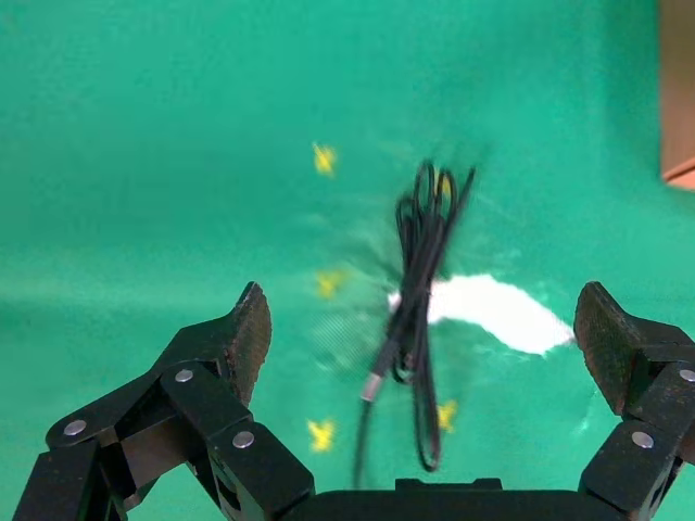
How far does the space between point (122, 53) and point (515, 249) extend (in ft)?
0.759

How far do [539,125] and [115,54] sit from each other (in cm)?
23.5

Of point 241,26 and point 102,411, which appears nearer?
point 102,411

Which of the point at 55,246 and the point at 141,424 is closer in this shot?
the point at 141,424

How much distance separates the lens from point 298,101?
260mm

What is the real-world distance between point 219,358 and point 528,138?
0.236 m

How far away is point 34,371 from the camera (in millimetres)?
223

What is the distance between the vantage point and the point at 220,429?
3.40 inches

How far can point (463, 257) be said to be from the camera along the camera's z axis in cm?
25.9

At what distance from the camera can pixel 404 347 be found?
0.247 metres

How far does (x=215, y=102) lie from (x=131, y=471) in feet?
0.660

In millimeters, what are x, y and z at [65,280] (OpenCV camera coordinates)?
(-130, 9, 231)

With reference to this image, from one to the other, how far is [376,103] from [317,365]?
0.481ft

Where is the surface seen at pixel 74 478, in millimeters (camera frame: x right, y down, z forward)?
(-44, 35, 80)

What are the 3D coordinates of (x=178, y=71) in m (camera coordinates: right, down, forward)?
(-0.086, -0.098, 0.253)

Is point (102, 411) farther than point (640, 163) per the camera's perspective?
No

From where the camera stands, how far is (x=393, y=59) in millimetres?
271

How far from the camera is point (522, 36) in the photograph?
286 millimetres

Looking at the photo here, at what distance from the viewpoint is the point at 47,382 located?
22.3 centimetres

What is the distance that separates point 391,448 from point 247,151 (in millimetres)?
171

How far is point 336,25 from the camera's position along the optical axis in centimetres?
26.9
